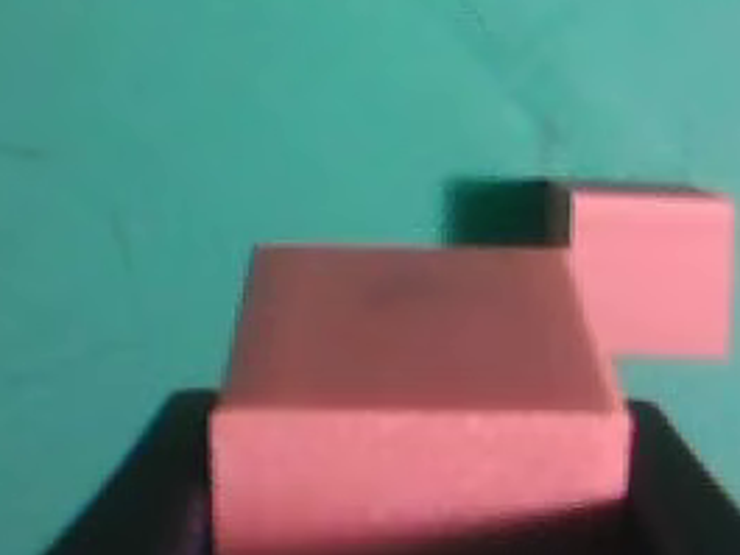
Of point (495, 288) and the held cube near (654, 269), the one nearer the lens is point (495, 288).
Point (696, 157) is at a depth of 10.9 inches.
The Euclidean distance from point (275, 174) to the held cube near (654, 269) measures 3.0 inches.
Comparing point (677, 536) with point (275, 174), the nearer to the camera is point (677, 536).
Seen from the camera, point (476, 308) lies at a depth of 4.6 inches.
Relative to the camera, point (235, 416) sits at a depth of 4.0 inches.
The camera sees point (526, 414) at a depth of 4.0 inches.
